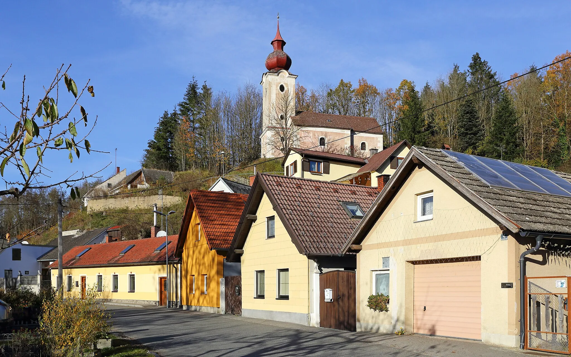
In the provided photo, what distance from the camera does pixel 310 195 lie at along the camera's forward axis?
22.6 m

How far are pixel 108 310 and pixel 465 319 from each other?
873 inches

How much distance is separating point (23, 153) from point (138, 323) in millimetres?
19456

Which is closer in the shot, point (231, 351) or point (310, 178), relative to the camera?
point (231, 351)

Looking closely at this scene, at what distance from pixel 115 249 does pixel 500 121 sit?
37.8 m

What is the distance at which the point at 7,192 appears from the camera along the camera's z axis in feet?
15.8

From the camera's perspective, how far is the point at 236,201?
3122cm

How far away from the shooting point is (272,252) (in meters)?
22.7

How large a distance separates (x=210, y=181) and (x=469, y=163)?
6002 cm

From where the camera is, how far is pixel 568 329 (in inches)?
444

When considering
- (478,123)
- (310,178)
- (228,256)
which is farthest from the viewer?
(478,123)

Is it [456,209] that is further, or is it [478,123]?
[478,123]

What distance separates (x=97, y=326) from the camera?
11938 mm

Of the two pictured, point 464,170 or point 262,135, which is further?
point 262,135

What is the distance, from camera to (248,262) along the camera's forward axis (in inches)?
978

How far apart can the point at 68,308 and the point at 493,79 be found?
72096 millimetres

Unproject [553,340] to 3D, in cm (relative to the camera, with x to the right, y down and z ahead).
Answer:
(593, 358, 1180)

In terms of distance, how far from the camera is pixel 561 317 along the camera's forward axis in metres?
11.8

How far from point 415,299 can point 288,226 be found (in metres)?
5.91

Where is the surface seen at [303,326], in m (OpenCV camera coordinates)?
(0.67, 5.42, 19.52)

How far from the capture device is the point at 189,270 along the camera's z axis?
31.5 metres

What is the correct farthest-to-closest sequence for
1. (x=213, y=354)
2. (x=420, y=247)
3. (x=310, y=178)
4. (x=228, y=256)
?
1. (x=310, y=178)
2. (x=228, y=256)
3. (x=420, y=247)
4. (x=213, y=354)

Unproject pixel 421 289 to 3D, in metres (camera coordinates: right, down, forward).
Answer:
(3.99, 3.24, 15.64)
